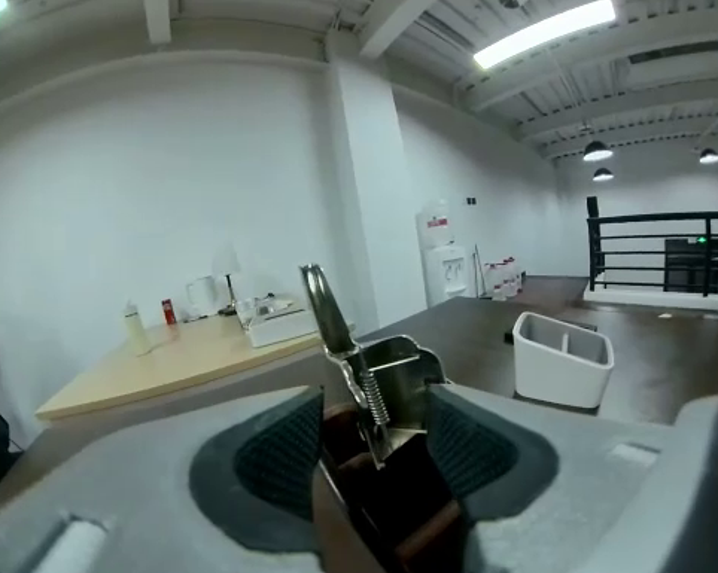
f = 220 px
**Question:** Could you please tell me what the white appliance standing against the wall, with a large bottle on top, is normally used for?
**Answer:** Dispensing drinking water

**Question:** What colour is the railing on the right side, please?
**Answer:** Black

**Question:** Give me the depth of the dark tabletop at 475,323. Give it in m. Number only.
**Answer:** 0.49

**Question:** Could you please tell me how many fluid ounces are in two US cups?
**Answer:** Two US cups equal 16 US fluid ounces.

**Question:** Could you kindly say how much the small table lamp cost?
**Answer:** I can't tell from the photo

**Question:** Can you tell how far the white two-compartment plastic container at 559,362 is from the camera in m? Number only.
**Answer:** 0.19

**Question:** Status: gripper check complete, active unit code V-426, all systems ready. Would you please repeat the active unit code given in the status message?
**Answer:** V-426

